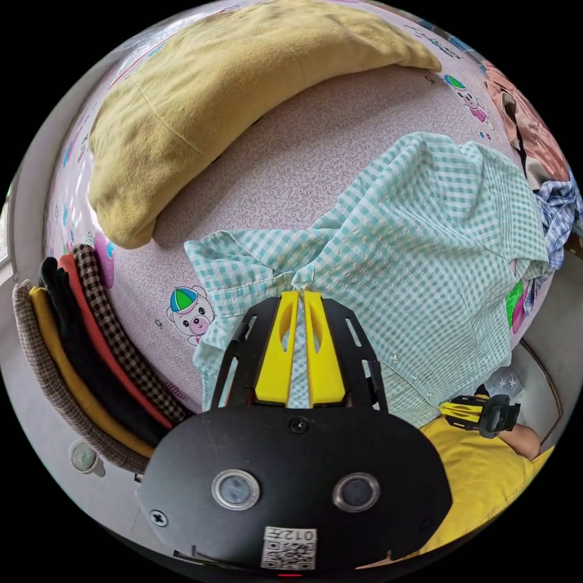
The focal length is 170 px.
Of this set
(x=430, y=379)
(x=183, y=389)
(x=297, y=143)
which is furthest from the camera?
(x=183, y=389)

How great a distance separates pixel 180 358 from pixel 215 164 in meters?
0.434

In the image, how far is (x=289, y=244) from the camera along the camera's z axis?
219 mm

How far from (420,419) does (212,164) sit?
0.816 meters

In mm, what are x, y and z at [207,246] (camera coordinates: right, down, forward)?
(-125, -74, 225)

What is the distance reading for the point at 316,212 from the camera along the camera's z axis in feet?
0.729

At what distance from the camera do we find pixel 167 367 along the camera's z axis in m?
0.391

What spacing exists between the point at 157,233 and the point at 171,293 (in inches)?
4.82

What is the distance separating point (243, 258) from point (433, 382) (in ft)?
1.610

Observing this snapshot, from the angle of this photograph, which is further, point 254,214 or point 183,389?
point 183,389

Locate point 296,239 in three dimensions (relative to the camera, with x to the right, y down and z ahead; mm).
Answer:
(3, -76, 218)

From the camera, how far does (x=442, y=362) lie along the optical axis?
27.7cm

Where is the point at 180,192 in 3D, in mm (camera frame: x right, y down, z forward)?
(-194, -179, 223)

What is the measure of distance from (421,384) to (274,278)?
41.2 centimetres

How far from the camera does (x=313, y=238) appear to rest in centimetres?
21.9

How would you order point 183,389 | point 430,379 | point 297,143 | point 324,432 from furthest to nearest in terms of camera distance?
point 183,389 → point 430,379 → point 297,143 → point 324,432

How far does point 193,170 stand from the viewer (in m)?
0.173

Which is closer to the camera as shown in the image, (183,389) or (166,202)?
(166,202)

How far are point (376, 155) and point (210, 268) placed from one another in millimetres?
286

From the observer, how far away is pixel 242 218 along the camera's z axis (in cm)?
23.5

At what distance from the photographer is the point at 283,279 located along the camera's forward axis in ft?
0.749

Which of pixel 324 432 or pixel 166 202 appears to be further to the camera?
pixel 166 202

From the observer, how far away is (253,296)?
0.225 meters
